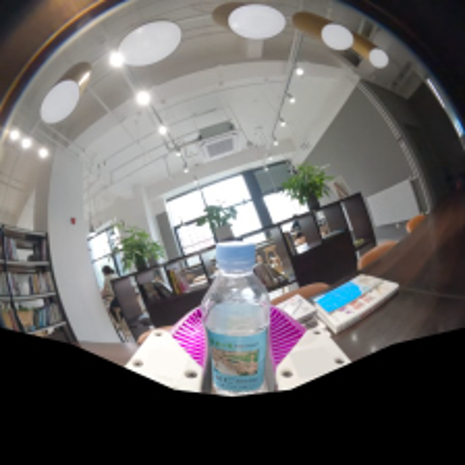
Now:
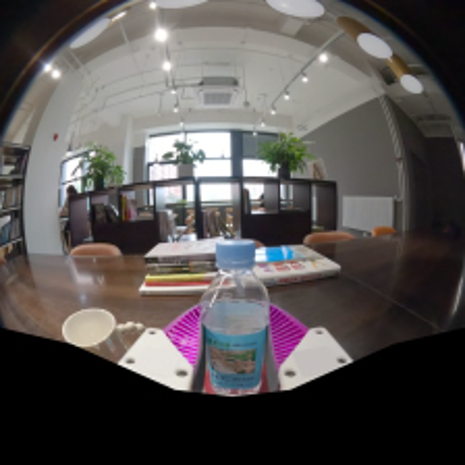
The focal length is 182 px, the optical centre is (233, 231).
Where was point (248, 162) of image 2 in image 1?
[269, 198]
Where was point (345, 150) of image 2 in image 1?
[352, 152]
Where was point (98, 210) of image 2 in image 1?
[148, 289]
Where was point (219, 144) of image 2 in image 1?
[236, 190]
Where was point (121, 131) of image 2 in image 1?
[138, 202]
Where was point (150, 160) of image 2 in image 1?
[176, 224]
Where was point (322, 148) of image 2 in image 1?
[331, 158]
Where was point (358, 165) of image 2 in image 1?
[368, 161]
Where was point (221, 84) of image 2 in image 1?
[219, 132]
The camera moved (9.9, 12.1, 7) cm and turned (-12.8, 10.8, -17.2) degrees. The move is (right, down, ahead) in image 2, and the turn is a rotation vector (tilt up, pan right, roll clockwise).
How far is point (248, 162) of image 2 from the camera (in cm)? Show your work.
Match in image 1: (269, 198)
Lens distortion: small
With the camera's turn undone = (269, 198) rotated by (12.8, -10.8, 17.2) degrees = (250, 163)
Parallax in x = 250 - 248 = 2 px, too small to triangulate
Depth ≈ 609.2 cm
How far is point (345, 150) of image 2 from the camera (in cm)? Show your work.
Match in image 1: (352, 152)
Lens distortion: too large to triangulate
Depth ≈ 330.9 cm
